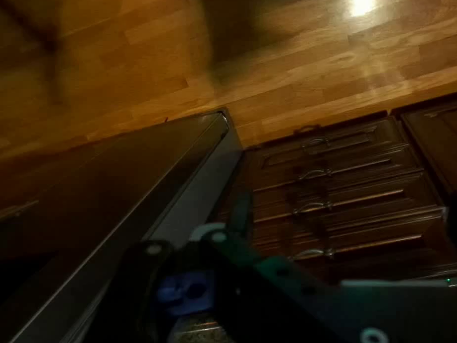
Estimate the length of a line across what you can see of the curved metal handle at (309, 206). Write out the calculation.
True span ≈ 9.2 cm
Endpoints: (293, 210), (332, 203)
Span in pixels = √((332 − 293)² + (210 − 203)²) = 40 px
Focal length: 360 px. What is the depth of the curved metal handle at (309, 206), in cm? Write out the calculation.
Depth = focal length × true span ÷ span in pixels = 360 × 9.2 ÷ 40 = 82.8 cm
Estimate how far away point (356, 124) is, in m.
1.268
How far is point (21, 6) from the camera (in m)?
1.313
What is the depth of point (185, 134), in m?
1.169
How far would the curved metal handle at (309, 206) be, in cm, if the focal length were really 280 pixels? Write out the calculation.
Depth = focal length × true span ÷ span in pixels = 280 × 9.2 ÷ 40 = 64.4 cm
